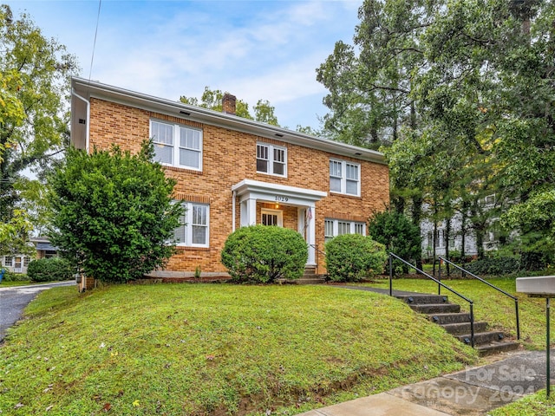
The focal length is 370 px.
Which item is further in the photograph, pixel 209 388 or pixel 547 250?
pixel 547 250

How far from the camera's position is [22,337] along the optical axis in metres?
6.28

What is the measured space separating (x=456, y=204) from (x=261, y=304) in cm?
1480

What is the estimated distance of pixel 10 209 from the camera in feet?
78.4

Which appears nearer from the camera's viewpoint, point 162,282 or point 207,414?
point 207,414

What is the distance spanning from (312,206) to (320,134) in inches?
593

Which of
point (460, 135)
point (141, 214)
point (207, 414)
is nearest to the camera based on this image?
point (207, 414)

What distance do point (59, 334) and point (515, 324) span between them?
881 centimetres

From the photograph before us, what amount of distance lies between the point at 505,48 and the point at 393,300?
9.41 meters

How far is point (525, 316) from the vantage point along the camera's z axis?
8820mm

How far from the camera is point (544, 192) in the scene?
10.2 m

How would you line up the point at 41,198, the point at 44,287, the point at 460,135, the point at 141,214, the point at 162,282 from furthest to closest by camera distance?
1. the point at 41,198
2. the point at 44,287
3. the point at 460,135
4. the point at 162,282
5. the point at 141,214

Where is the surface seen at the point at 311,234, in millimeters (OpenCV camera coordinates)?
(1396, 1078, 15148)

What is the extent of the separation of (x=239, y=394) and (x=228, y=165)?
416 inches

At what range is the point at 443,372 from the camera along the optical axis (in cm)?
550

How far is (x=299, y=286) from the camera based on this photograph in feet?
34.0

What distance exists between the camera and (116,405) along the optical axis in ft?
12.1

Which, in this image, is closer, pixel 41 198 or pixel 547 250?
pixel 547 250

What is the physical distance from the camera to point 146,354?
4.58m

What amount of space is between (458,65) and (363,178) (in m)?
6.27

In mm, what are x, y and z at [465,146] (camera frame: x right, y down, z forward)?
(7246, -2360, 14352)

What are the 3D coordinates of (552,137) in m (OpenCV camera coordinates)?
(8.29, -2.13, 11.20)

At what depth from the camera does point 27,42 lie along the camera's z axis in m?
24.0
